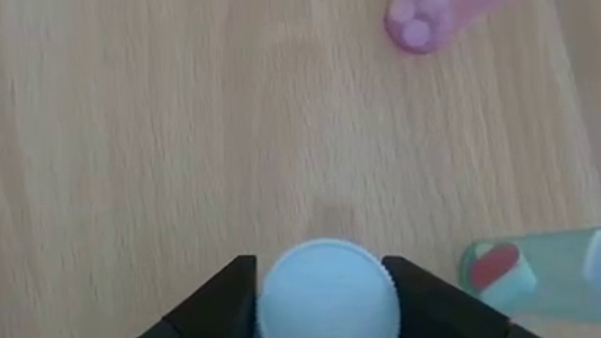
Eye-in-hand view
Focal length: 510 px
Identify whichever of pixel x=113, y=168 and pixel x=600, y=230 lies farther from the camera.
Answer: Pixel x=113, y=168.
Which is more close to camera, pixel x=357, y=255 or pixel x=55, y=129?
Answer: Pixel x=357, y=255.
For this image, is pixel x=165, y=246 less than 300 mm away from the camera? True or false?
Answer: True.
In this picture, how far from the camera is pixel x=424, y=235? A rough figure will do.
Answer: Around 161 mm.
